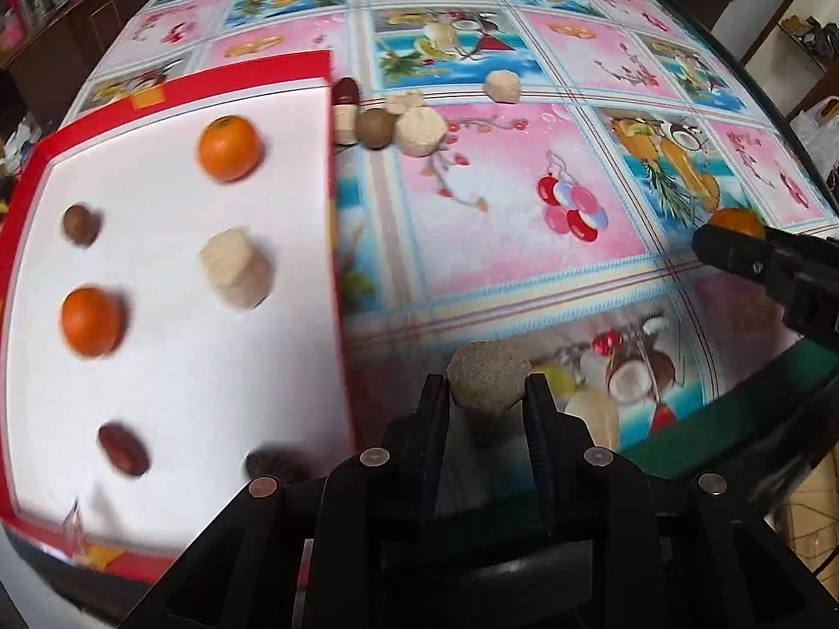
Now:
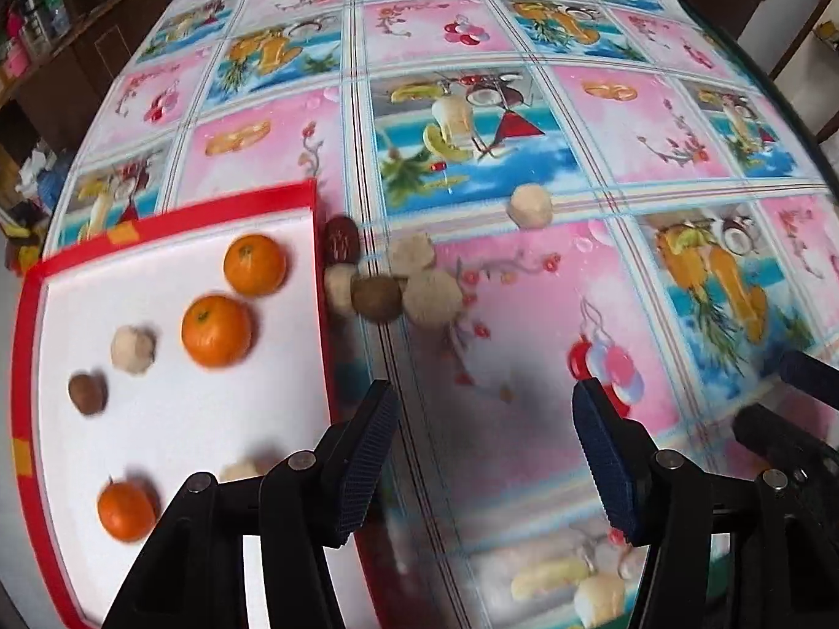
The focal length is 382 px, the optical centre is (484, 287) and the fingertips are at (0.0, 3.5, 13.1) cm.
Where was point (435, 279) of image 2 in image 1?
[425, 113]
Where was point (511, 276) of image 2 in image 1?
[487, 128]
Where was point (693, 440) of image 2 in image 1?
[662, 273]
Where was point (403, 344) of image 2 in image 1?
[393, 165]
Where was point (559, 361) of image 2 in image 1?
[529, 187]
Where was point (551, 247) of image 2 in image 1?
[520, 115]
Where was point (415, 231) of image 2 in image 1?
[408, 91]
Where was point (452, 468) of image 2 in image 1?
[433, 261]
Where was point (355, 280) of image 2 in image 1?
[359, 113]
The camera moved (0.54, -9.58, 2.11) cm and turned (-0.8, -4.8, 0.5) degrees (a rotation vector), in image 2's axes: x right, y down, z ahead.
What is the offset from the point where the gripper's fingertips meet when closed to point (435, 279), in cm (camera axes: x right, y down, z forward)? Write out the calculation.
In image 1: (425, 113)
Lens distortion: too large to triangulate
Depth by eye ≈ 17.5 cm
Right of the camera = (x - centre x) · depth / focal length = (435 - 484) · 17.5 / 382 = -2.2 cm
Down from the camera = (y - centre y) · depth / focal length = (279 - 287) · 17.5 / 382 = -0.4 cm
From the fingertips = (right, down, depth) - fingertips = (-2.2, -0.4, 17.5) - (0.0, 3.5, 13.1) = (-2.2, -3.9, 4.4) cm
Would closing now pinch that exact spot? no
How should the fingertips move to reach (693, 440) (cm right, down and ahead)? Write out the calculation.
In image 1: (662, 273)
Lens distortion: too large to triangulate
Depth by eye ≈ 17.4 cm
Right of the camera ≈ 11.5 cm
Down from the camera ≈ 8.4 cm
From the fingertips = (right, down, depth) - fingertips = (11.5, 8.4, 17.4) - (0.0, 3.5, 13.1) = (11.5, 4.9, 4.3) cm
Would closing now pinch that exact spot? no
